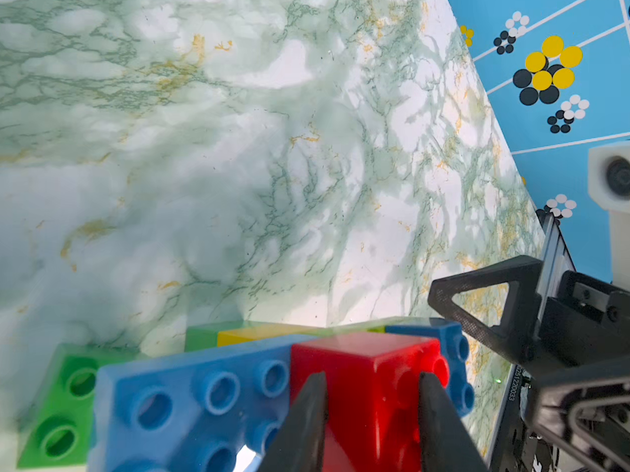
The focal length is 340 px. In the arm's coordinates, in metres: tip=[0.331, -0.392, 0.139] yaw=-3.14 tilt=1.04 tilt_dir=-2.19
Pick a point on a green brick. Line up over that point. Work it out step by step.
Green brick: pixel (56, 434)
Where the gripper would land: (364, 392)
Offset right in the picture ~ -0.057 m
Offset up in the picture ~ -0.015 m
Picture right, in the arm's axes = (cos(yaw), sin(yaw)) = (cos(-3.14), sin(-3.14)) = (-1.000, -0.002)
Picture up, in the arm's axes = (-sin(yaw), cos(yaw)) = (0.002, -1.000)
Move = offset right * picture right + offset up * picture up = -0.057 * (-1.000, -0.002) + (-0.015) * (0.002, -1.000) = (0.057, 0.015) m
New position = tip + move = (0.331, -0.392) + (0.057, 0.015) = (0.388, -0.377) m
Length of the move = sqrt(0.057**2 + 0.015**2) = 0.059 m
Already lined up (within 0.02 m)? 0.059 >= 0.02, so no
